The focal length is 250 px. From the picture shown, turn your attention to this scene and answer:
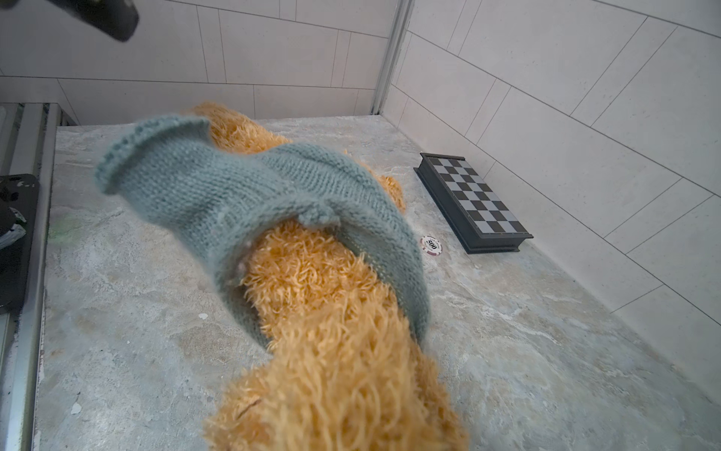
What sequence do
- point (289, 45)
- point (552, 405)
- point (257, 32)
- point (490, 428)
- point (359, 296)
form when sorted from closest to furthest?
point (359, 296) → point (490, 428) → point (552, 405) → point (257, 32) → point (289, 45)

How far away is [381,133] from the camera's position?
2.252 feet

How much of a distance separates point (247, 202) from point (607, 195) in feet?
1.959

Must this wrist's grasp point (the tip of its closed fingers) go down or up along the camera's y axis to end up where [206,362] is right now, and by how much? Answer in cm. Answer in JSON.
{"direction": "down", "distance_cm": 6.2}

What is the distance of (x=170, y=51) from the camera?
48.9 centimetres

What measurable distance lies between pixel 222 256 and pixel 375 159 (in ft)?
1.782

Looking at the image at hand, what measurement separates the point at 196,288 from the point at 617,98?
2.186ft

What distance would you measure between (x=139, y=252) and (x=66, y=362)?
0.403 feet

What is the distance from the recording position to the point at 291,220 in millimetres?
90

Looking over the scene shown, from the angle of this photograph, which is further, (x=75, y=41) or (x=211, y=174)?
(x=75, y=41)

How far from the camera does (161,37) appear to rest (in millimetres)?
471

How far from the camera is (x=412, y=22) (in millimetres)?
656

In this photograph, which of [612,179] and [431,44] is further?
[431,44]

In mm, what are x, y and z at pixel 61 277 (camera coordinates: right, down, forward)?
(-312, 34, 276)

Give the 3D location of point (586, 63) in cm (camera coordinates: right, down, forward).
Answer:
(39.3, -27.7, 41.9)

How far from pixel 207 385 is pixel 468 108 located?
0.684 meters

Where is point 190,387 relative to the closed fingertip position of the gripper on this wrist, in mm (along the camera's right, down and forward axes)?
(-147, 77, 146)

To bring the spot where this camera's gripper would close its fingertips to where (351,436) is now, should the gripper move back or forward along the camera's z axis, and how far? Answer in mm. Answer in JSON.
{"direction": "back", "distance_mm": 38}

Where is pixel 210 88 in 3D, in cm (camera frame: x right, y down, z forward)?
(-30.3, -31.8, 56.0)

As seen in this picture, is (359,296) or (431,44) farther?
(431,44)

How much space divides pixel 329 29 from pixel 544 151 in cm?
54.1

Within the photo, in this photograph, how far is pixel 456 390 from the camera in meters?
0.294

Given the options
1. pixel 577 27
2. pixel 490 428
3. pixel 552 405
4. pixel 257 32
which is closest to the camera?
pixel 490 428

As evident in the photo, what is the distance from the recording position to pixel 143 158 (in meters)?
0.089

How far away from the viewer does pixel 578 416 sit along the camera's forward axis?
1.014 feet

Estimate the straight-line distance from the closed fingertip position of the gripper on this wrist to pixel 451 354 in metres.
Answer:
0.276

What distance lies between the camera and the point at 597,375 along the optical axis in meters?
0.352
